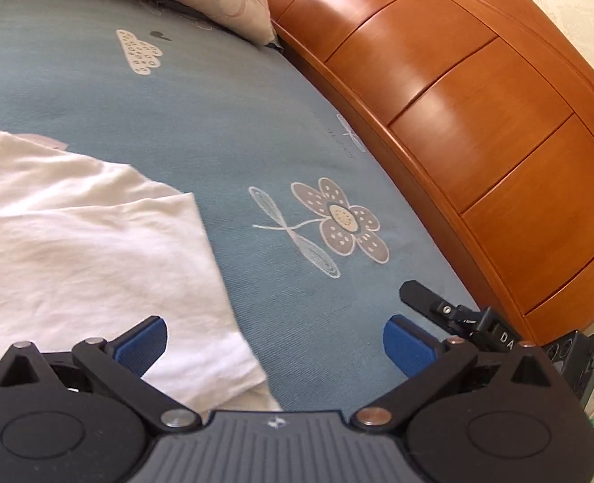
1. Point x=131, y=138 is how far from the wooden headboard near x=481, y=119, in cm? Tell me briefly.
Around 67.1 cm.
2. Kindly provide the distance between the blue flowered bedspread near x=280, y=128 and the white T-shirt near x=56, y=262. [cm] Tell me briefly.
Approximately 39.8 cm.
3. Which is the more distant of the white T-shirt near x=56, y=262 and point x=450, y=250? Tell me briefly.
Point x=450, y=250, I'd say.
4. Can you measure point x=470, y=222 to point x=382, y=86, in cm? Tell me briefly.
Roughly 37.3 cm.
